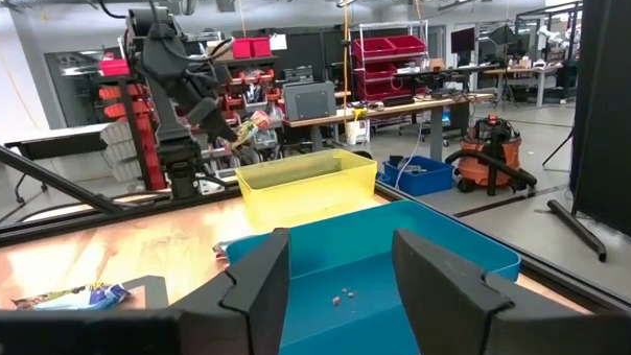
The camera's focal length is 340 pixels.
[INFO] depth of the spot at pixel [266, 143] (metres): 2.49
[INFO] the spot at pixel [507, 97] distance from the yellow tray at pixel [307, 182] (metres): 5.29
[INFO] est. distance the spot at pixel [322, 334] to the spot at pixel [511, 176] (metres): 2.88
